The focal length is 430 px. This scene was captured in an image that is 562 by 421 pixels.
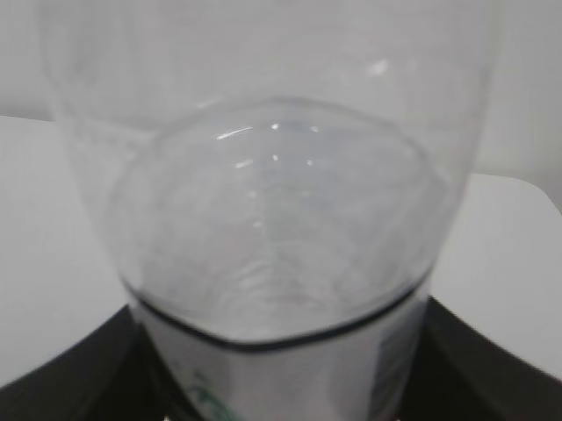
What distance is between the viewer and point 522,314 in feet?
1.00

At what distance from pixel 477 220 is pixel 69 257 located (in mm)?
342

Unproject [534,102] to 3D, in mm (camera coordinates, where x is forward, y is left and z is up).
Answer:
(429, -247, 92)

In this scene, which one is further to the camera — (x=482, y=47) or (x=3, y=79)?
(x=3, y=79)

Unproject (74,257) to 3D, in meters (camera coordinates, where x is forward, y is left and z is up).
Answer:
(0.316, 0.152, -0.046)

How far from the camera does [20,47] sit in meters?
0.45

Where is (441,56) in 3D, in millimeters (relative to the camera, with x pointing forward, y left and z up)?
(403, -147, 129)

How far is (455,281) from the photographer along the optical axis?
1.076 feet

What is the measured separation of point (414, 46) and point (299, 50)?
4.03 inches

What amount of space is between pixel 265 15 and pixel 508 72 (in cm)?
23.7

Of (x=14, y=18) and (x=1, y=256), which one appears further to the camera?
(x=14, y=18)

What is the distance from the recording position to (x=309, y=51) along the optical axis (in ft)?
1.25

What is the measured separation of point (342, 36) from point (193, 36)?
5.10 inches

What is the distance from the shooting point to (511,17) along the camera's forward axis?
388 millimetres

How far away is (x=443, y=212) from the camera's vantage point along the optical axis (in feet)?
1.29

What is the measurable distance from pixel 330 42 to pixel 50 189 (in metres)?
0.28

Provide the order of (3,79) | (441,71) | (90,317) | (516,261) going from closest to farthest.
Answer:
(90,317) < (516,261) < (441,71) < (3,79)

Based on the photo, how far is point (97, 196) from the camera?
363mm

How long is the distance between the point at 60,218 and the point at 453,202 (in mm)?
349

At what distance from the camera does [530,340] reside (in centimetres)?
28.8

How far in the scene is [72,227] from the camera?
343 millimetres

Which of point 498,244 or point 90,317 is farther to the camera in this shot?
point 498,244

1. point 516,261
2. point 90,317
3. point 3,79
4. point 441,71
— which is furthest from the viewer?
point 3,79
